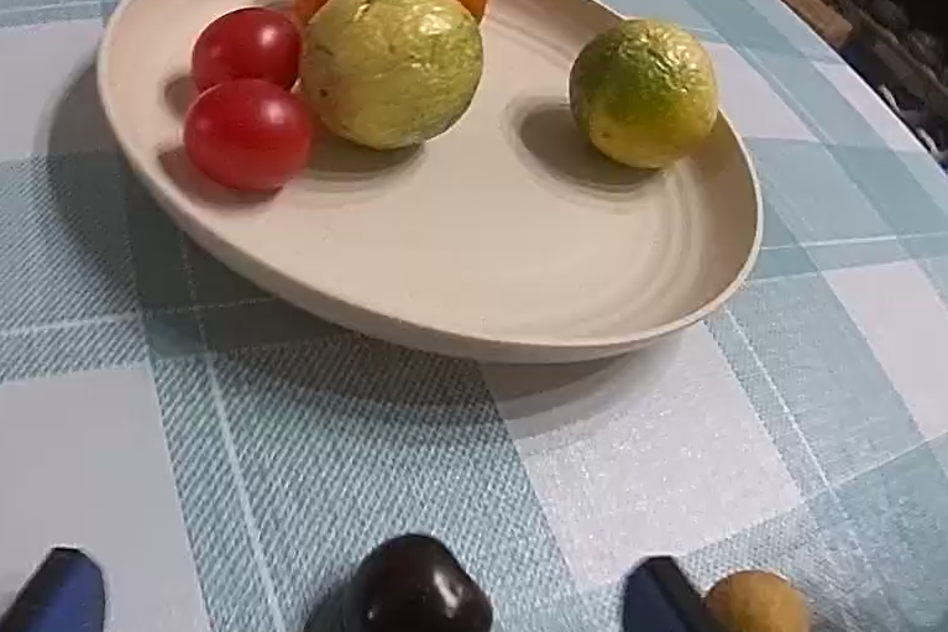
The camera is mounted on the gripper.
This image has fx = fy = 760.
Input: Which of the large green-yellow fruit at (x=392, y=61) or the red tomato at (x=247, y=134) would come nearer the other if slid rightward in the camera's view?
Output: The red tomato
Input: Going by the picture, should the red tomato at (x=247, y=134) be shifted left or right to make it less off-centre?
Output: Right
